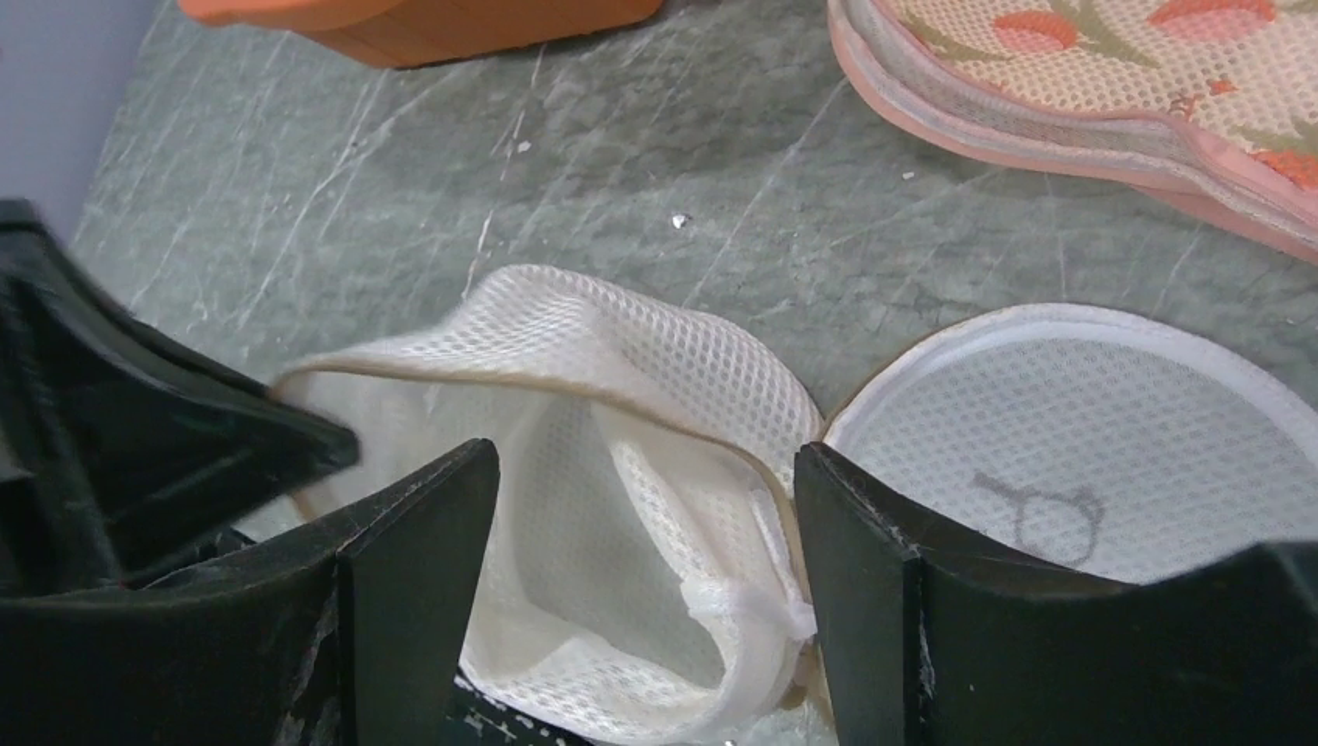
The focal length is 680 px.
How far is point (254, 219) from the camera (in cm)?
46.9
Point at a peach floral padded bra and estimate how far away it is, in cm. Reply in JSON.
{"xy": [1150, 94], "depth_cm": 20.0}
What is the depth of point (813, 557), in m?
0.13
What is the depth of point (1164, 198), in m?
0.22
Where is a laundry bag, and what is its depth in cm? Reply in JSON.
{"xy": [642, 628], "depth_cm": 27.2}
